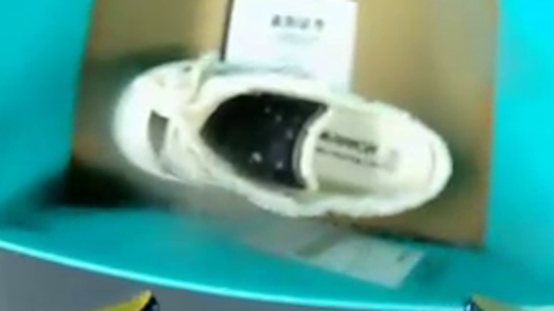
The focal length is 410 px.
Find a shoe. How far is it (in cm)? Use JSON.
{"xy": [302, 146], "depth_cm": 28.2}
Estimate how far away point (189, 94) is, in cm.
26.1
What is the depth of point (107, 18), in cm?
33.8
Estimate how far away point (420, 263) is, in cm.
26.8
